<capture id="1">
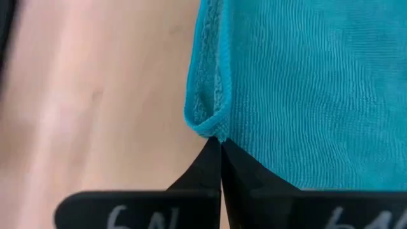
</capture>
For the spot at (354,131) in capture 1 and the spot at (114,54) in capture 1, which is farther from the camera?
The spot at (114,54) in capture 1.
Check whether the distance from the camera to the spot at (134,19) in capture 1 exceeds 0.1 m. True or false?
True.
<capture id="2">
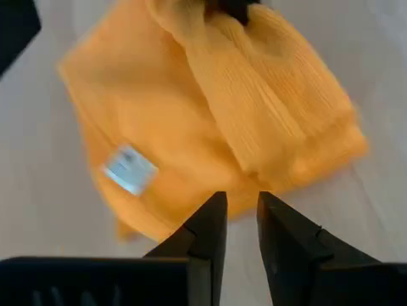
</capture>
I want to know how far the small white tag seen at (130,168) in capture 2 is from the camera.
0.156 m.
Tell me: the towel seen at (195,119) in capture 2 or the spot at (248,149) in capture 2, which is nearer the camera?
The spot at (248,149) in capture 2.
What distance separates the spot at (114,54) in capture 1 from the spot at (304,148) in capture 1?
0.142 m.
